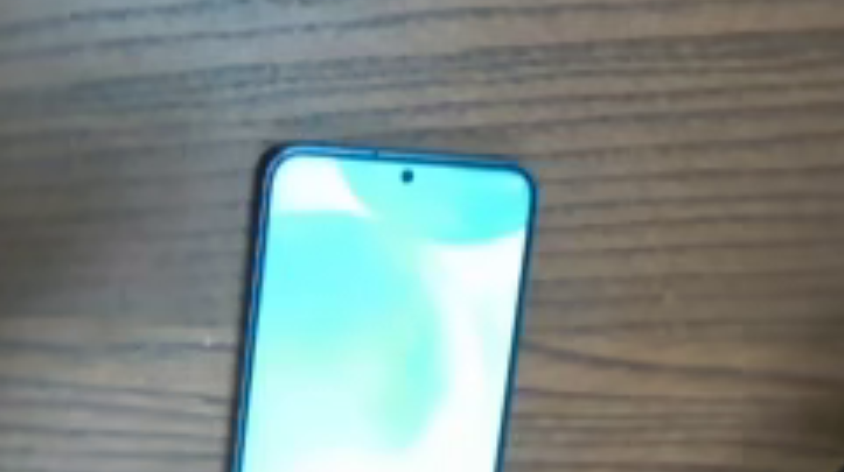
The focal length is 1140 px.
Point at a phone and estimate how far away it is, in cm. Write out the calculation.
Pixel: (390, 229)
Edges: (239, 427), (500, 454)
Span in the image = √((500 − 239)² + (454 − 427)²) = 262 px
Real span ≈ 7.4 cm
Depth = focal length × real span / span in the image = 1140 × 7.4 / 262 = 32.2 cm
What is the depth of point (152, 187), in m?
0.29
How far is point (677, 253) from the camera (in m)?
0.33
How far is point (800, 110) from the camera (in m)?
0.33
